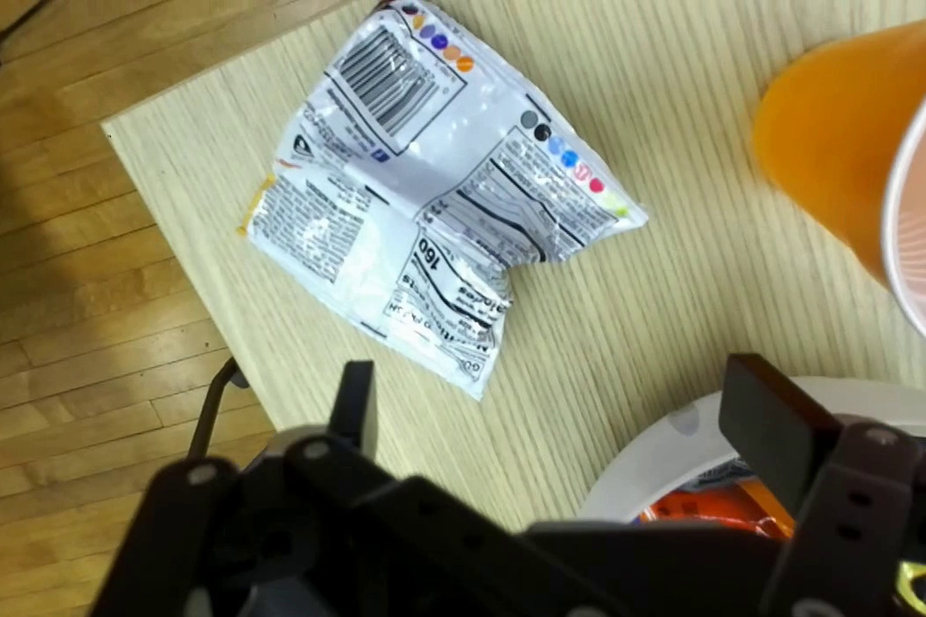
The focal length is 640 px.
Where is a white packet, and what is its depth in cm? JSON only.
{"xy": [423, 189], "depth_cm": 21.7}
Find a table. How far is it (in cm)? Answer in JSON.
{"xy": [662, 291], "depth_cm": 27.2}
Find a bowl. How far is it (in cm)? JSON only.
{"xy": [666, 449], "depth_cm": 22.5}
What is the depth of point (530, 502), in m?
0.316
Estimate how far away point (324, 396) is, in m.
0.303
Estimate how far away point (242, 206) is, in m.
0.273
